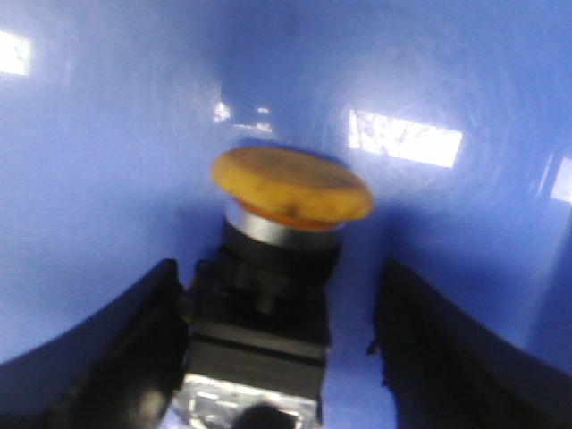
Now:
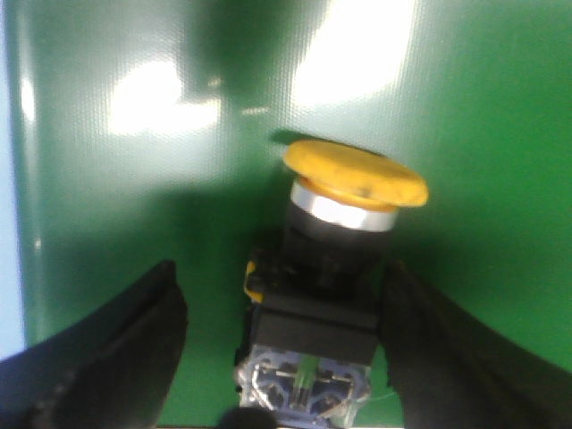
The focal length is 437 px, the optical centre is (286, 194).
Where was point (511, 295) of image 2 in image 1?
out of view
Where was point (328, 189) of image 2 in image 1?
moved
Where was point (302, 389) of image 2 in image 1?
moved
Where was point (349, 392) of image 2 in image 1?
moved
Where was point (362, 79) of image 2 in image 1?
out of view
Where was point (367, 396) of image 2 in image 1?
moved
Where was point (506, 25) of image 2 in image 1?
out of view
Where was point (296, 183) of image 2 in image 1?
moved
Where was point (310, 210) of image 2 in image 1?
moved
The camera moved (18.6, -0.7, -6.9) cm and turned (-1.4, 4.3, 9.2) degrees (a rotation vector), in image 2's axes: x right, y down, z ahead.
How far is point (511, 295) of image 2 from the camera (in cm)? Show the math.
In image 1: out of view, so can't triangulate
Estimated depth ≈ 15.0 cm
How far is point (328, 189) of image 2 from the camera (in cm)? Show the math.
In image 1: it moved, so can't triangulate
Estimated depth ≈ 11.0 cm
